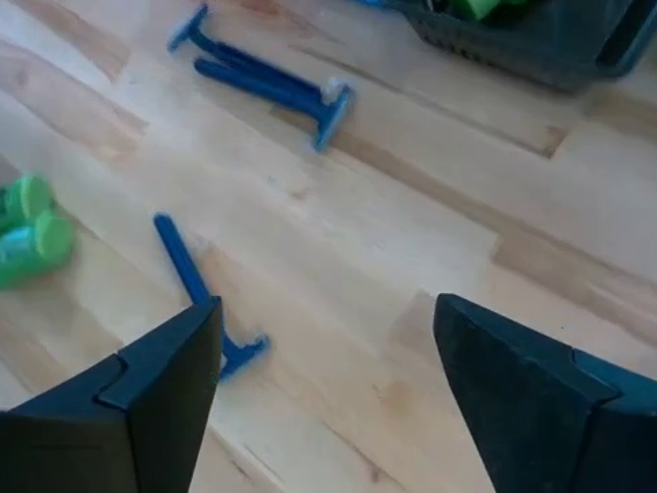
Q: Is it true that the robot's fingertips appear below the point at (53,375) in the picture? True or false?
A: False.
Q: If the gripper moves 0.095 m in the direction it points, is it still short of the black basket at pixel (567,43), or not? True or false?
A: True.
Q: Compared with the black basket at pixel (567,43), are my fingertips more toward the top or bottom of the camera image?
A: Bottom.
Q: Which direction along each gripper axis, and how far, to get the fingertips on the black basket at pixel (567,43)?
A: 0.125 m right; 0.073 m up; 0.148 m forward.
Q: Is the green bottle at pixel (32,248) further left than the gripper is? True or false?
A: True.
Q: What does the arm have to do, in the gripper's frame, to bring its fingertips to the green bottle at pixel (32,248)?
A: 0.186 m left; 0.049 m down; 0.179 m forward.
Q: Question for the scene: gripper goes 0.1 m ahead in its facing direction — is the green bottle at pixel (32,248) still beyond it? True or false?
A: True.
